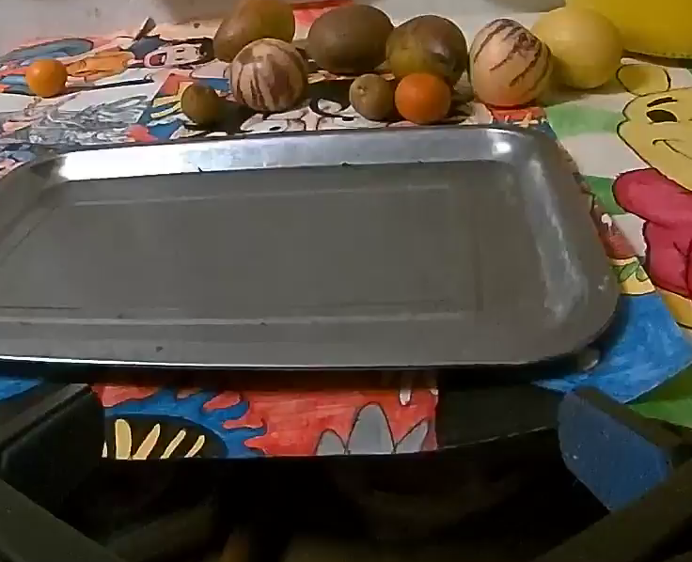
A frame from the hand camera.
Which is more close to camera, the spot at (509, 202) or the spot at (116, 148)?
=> the spot at (509, 202)
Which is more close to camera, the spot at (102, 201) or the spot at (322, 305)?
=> the spot at (322, 305)
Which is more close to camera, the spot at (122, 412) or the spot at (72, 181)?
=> the spot at (122, 412)
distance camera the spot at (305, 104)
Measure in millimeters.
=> 446 mm
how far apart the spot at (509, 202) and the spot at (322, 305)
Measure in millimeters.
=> 104 mm
